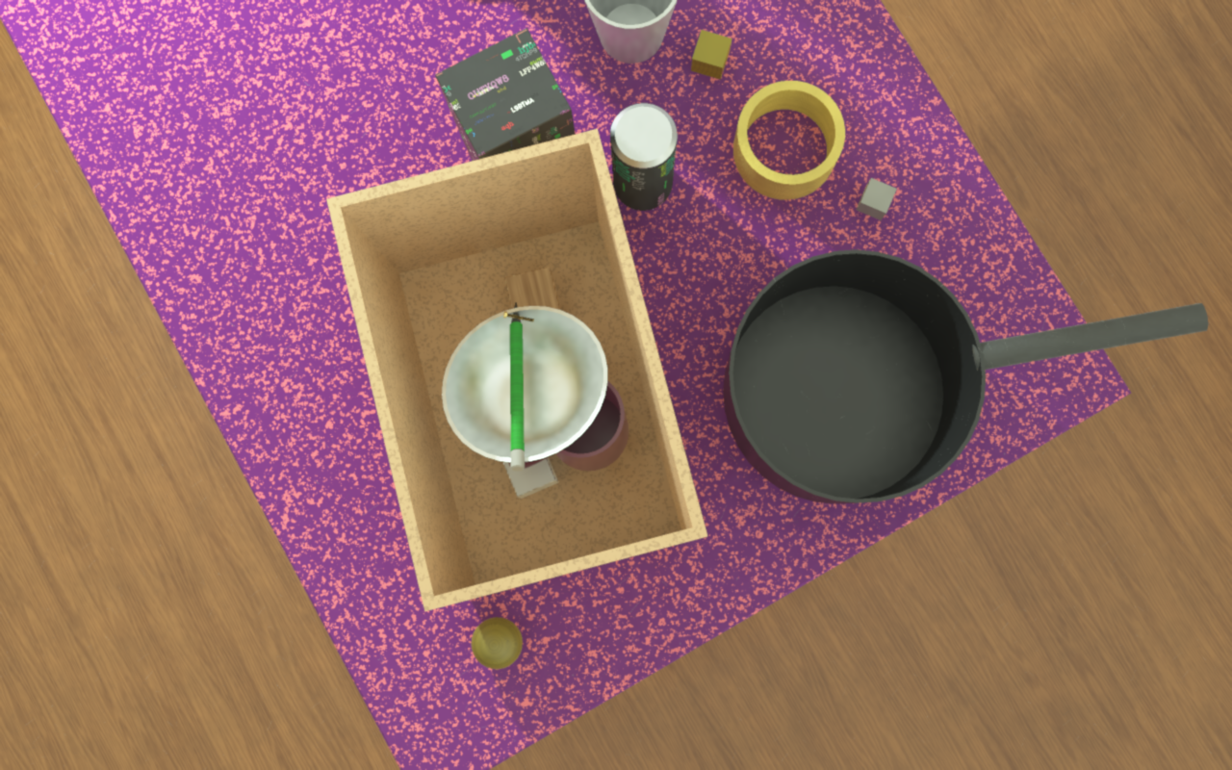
Not the pixel distance, the real one: how far is the pen seen at <517, 395> from pixel <1186, 667>? (Unit: cm)

128.8 cm

What's the z-distance of the cube seen at <532, 289> from the camera? (Unit: cm)

105.0 cm

I need the depth offset of pixel <1211, 373> relative to the pen seen at <517, 395>, please. (Unit: cm)

89.0 cm

What is the distance between the block seen at <876, 199> and the cube seen at <532, 289>, measured point to point? (Unit: cm)

30.9 cm

Estimate depth: the block seen at <876, 199>. (Unit: cm)

107.4 cm

depth from camera for pixel <1039, 337>
(Unit: cm)

95.7 cm

What's the camera depth reading for the can seen at <643, 156>? (Unit: cm)

96.9 cm

Of pixel <153, 573> and pixel <753, 138>, which sits deeper in the scene?

Pixel <153, 573>

